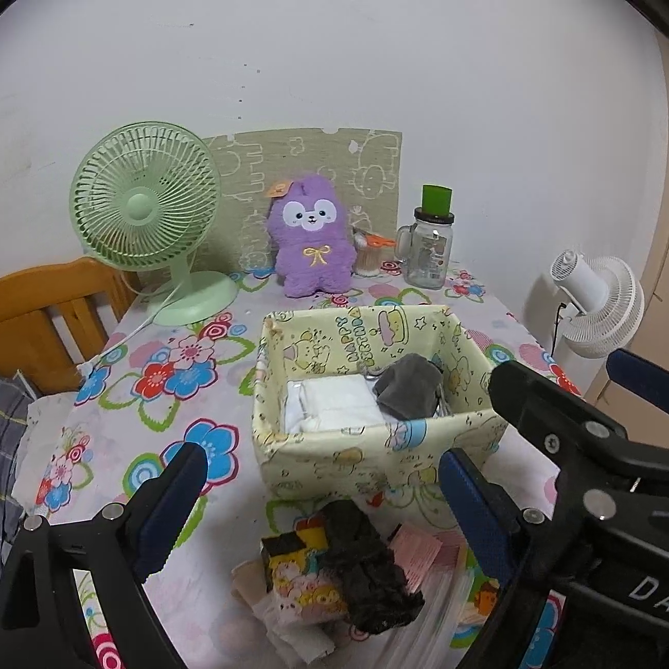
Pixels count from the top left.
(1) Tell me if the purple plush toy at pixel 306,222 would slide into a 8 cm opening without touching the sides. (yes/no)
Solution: no
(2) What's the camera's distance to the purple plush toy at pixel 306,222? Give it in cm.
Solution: 48.4
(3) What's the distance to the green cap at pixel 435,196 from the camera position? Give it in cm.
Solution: 44.8
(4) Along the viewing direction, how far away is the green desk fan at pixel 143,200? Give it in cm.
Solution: 30.5
